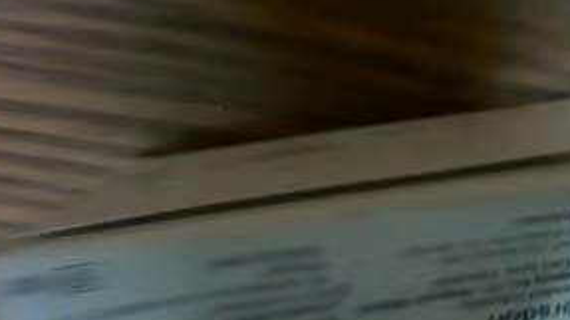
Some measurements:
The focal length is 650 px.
the spot at pixel (153, 118) camera depth: 0.11 m
nearer of the spot at pixel (56, 98) and the spot at pixel (517, 259): The spot at pixel (517, 259)
the spot at pixel (153, 118) distance from the spot at pixel (517, 259): 0.06 m
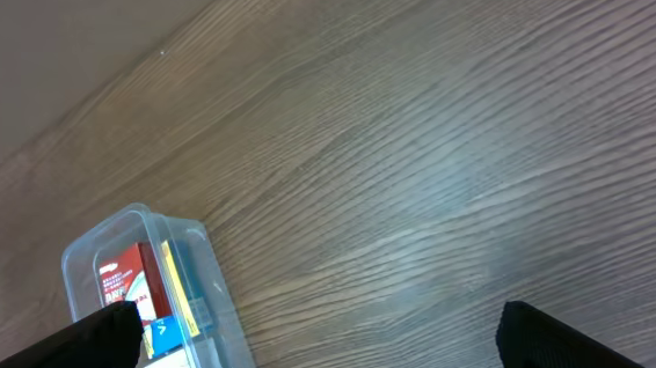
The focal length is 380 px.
the spot at pixel (337, 194) camera depth: 0.40 m
nearer of the spot at pixel (391, 92) and the spot at pixel (51, 20): The spot at pixel (391, 92)
the spot at pixel (525, 94) distance from the spot at pixel (85, 107): 0.60 m
